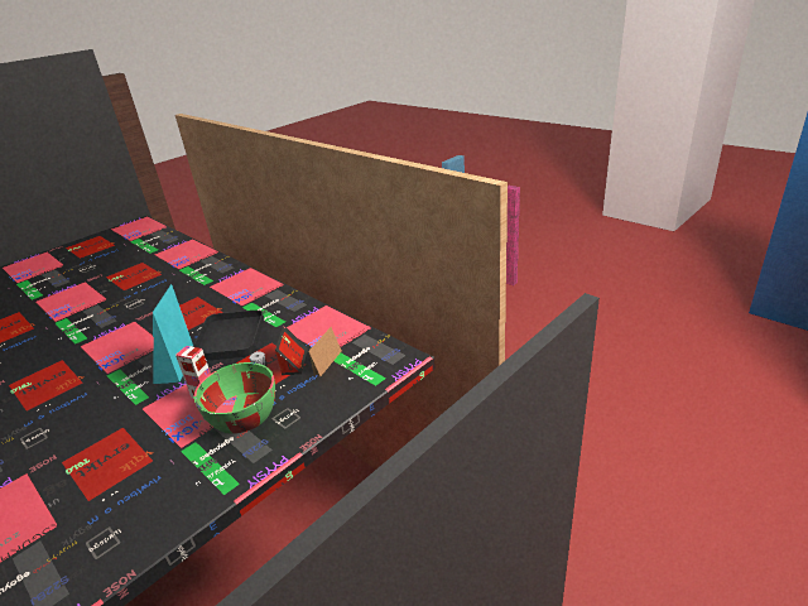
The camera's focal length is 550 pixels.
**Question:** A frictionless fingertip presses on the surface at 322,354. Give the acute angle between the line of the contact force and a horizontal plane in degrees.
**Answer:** 14 deg.

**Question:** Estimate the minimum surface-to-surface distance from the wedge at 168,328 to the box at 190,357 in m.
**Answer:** 0.052 m.

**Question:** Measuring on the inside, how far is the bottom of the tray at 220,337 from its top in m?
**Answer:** 0.016 m.

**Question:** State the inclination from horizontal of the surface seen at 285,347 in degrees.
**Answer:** 58 deg.

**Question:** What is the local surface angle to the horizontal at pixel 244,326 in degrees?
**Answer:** 0 deg.

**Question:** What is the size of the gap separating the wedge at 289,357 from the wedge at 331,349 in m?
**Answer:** 0.024 m.

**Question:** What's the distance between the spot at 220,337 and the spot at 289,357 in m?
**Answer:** 0.206 m.

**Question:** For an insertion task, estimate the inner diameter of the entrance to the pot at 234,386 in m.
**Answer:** 0.119 m.

